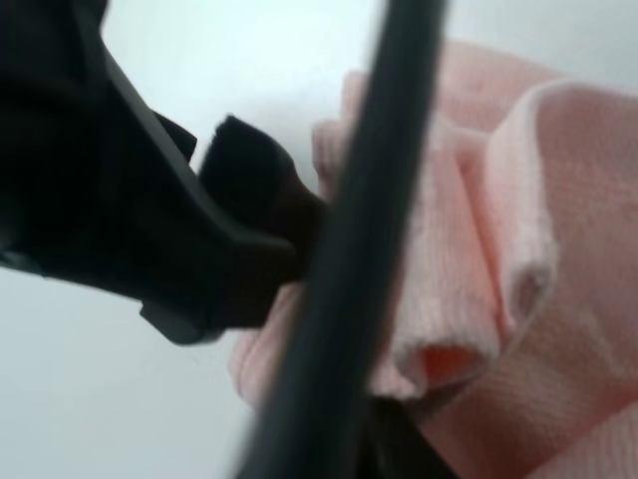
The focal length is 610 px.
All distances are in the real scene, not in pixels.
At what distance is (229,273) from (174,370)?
14.9 cm

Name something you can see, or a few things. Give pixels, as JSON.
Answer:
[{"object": "pink folds", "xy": [497, 248]}]

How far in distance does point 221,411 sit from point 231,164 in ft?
0.416

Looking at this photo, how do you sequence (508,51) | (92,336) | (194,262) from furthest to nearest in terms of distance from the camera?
(92,336)
(508,51)
(194,262)

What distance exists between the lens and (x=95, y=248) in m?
0.133

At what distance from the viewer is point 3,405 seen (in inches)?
13.33

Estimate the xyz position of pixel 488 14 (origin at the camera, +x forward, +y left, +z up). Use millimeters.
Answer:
(181, -50, 67)

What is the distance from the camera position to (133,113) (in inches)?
5.19

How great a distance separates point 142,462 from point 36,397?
0.285ft

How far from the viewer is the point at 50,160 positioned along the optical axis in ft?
0.416

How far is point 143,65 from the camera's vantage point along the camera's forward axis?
0.896 ft

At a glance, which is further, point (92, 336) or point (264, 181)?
point (92, 336)

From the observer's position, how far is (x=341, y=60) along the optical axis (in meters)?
0.211

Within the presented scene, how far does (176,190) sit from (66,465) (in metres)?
0.234

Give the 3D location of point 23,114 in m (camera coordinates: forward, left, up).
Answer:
(0.121, 0.059, 0.025)

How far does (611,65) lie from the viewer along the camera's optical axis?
16.2 centimetres

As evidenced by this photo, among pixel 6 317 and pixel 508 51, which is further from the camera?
pixel 6 317

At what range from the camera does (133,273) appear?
13.2cm
